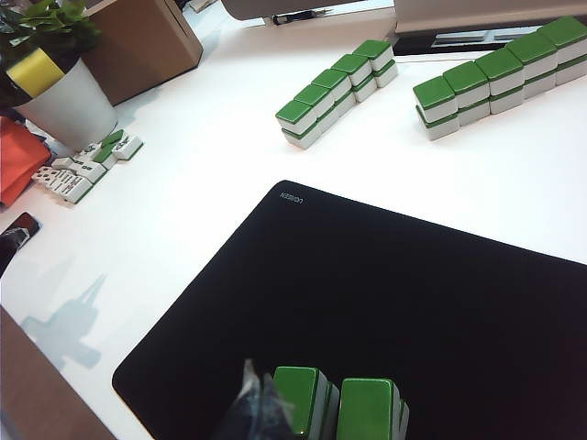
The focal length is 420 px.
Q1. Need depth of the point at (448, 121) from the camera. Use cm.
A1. 43.5 centimetres

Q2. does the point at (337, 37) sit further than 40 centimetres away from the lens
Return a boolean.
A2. true

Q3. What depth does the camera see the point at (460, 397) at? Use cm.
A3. 27.8 centimetres

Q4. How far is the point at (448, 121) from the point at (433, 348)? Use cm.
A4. 24.1 centimetres

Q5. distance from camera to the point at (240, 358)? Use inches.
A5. 14.5 inches

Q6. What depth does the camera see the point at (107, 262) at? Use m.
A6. 0.559 metres

